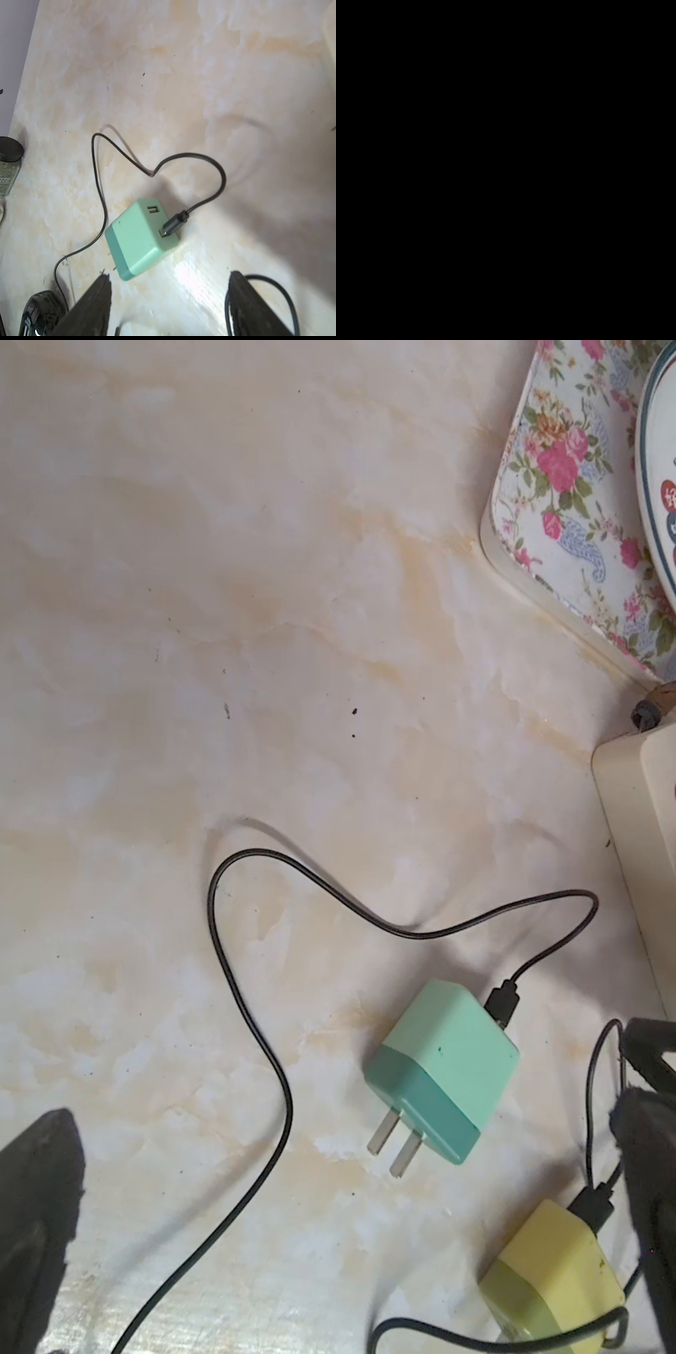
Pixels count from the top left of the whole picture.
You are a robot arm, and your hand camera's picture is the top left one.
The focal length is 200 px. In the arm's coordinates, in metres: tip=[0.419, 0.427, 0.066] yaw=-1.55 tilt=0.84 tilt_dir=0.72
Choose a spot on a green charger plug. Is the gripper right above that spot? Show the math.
Green charger plug: pixel (142, 238)
Spot straight below the gripper: (212, 262)
Offset right in the picture ≈ -0.040 m
Offset up in the picture ≈ 0.014 m
Picture right, in the arm's axes = (cos(yaw), sin(yaw)) = (cos(-1.55), sin(-1.55)) = (0.021, -1.000)
Picture up, in the arm's axes = (-sin(yaw), cos(yaw)) = (1.000, 0.021)
Move = offset right × picture right + offset up × picture up = -0.040 × (0.021, -1.000) + 0.014 × (1.000, 0.021) = (0.013, 0.040) m
Target = tip + move = (0.419, 0.427) + (0.013, 0.040) = (0.432, 0.467) m
Length of the move = √(0.013² + 0.040²) = 0.042 m
Lined up (within 0.02 m)? 0.042 ≥ 0.02, so no
